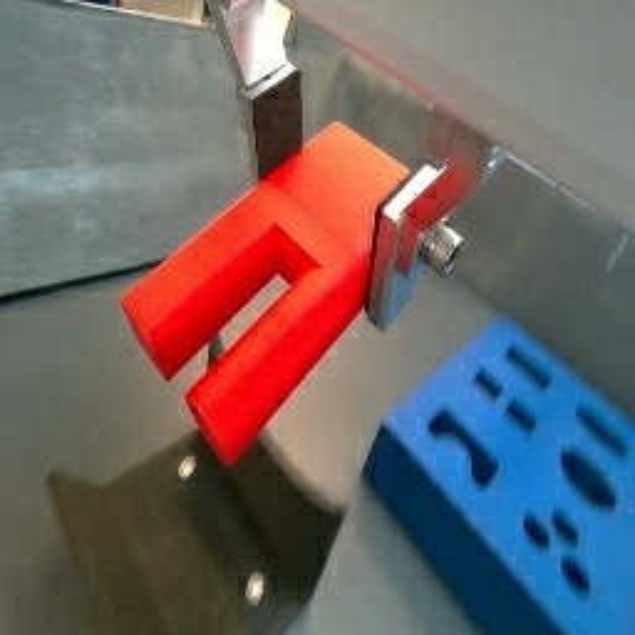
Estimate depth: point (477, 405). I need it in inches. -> 12.6 inches or so.
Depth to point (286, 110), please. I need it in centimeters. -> Roughly 13.4 centimeters from the viewpoint.
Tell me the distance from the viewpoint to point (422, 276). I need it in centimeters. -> Somewhere near 55.5 centimeters.
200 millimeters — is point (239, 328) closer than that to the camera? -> no
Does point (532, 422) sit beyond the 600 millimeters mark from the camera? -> no
